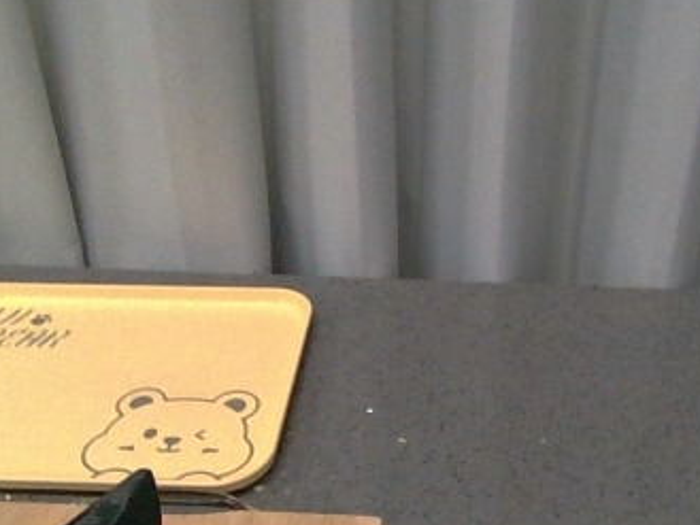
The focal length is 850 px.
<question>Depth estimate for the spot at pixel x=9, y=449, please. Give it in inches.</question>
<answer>About 21.7 in.</answer>
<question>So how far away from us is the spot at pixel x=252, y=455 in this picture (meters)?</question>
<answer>0.530 m.</answer>
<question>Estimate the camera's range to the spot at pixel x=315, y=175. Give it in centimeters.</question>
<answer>70.8 cm from the camera.</answer>
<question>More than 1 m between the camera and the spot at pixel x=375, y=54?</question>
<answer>no</answer>
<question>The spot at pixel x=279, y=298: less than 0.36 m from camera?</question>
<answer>no</answer>
